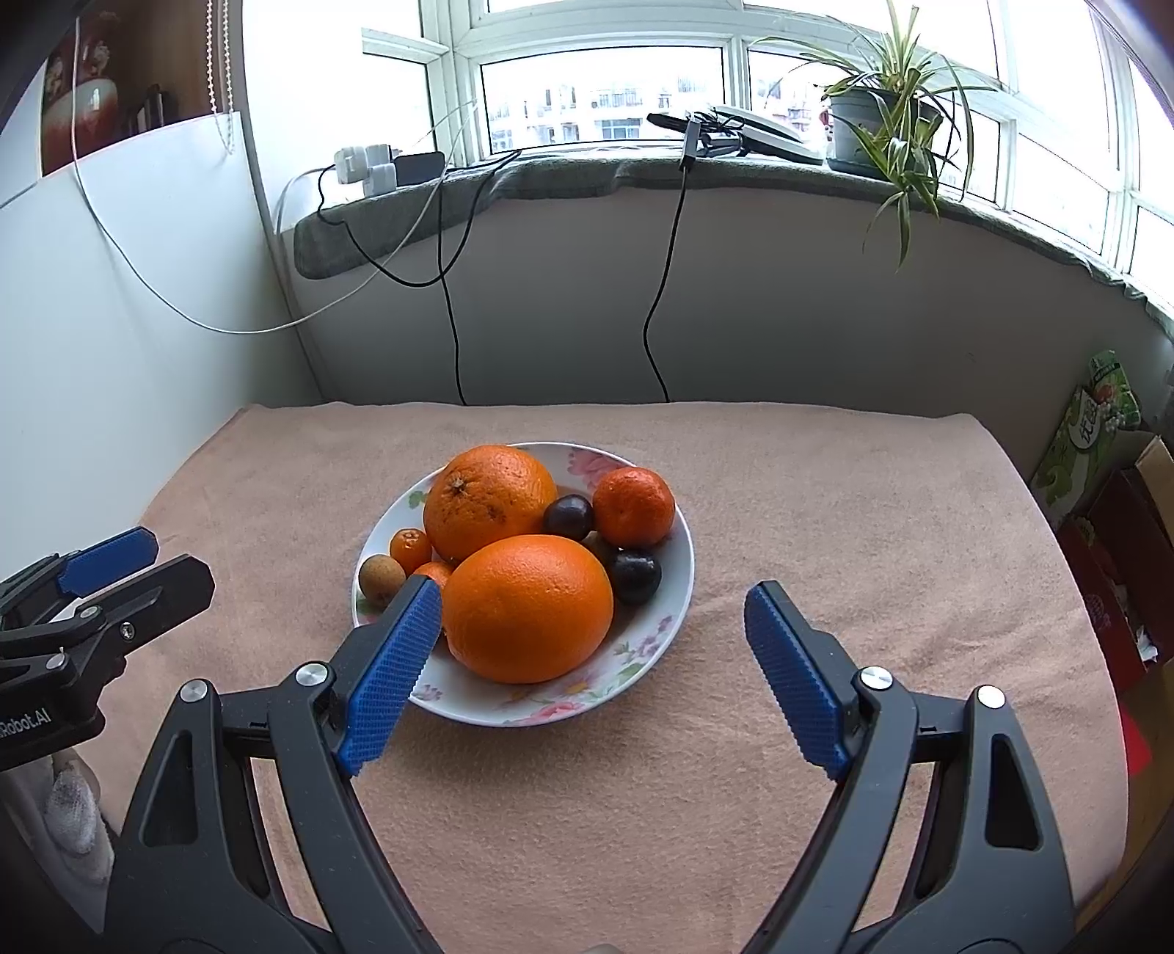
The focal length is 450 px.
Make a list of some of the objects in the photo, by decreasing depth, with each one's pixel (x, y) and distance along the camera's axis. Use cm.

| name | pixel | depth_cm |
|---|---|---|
| white power adapter | [381, 179] | 41.7 |
| large orange fruit | [486, 494] | 21.5 |
| large orange fruit | [633, 507] | 21.0 |
| brown longan | [381, 577] | 20.0 |
| white floral plate | [636, 638] | 19.0 |
| large orange fruit | [533, 608] | 16.3 |

